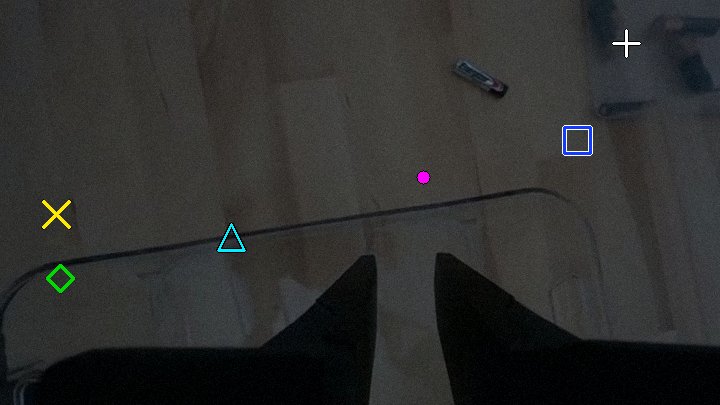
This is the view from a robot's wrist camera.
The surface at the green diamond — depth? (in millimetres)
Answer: 235
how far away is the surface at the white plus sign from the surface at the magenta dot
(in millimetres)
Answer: 200
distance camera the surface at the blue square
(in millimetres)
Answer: 283
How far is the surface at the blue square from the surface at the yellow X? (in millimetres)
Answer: 373
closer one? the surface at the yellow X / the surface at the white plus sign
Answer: surface at the yellow X
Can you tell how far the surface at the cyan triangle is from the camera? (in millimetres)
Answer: 249
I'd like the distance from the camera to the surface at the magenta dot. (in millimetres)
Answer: 267
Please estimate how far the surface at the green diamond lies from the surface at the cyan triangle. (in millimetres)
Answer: 110
